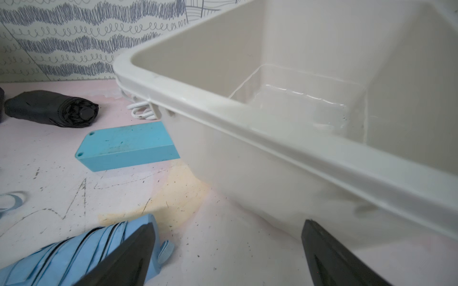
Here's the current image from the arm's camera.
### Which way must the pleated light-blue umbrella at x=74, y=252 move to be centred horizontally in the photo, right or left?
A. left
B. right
B

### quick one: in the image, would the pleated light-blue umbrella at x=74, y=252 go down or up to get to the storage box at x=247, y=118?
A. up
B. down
A

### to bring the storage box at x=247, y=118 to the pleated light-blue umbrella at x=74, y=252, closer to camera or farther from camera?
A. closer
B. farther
B

